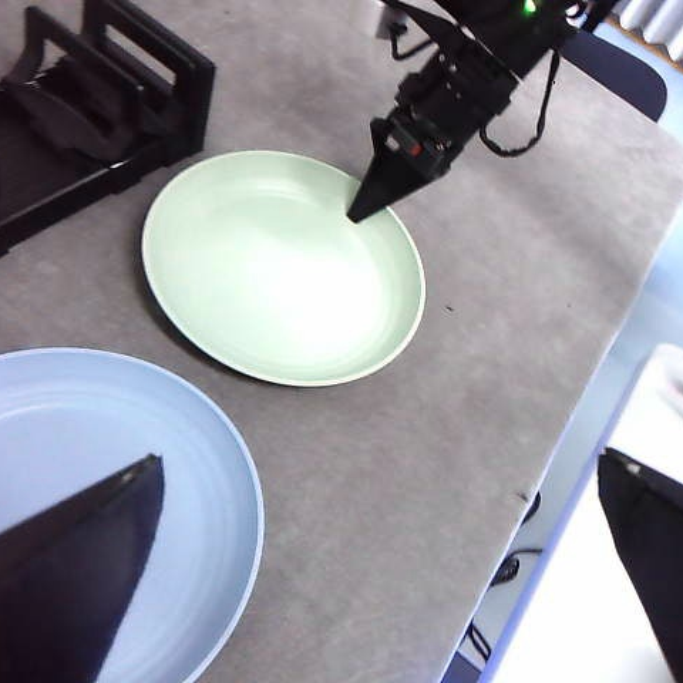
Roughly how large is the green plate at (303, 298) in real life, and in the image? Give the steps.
True span ≈ 20.2 cm
Edge pixels: (145, 222), (420, 314)
Span in the image = √((420 − 145)² + (314 − 222)²) = 290 px
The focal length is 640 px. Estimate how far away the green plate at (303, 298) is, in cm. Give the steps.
Distance = focal length × true span / span in the image = 640 × 20.2 / 290 = 44.6 cm
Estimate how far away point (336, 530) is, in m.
0.382
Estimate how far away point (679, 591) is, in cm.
10.4
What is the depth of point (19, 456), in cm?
34.0
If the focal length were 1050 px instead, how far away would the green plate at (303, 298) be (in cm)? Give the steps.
Distance = focal length × true span / span in the image = 1050 × 20.2 / 290 = 73.1 cm
